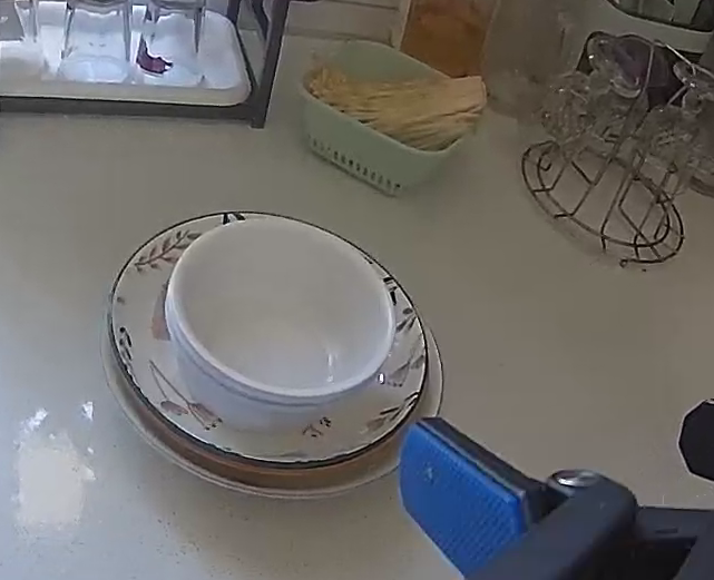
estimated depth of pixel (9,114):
61.4 cm.
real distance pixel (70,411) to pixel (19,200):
18.5 cm.
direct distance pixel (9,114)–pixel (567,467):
49.3 cm.
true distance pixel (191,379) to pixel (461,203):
34.3 cm.
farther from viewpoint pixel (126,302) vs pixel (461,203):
Pixel (461,203).
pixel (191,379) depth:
41.0 cm.
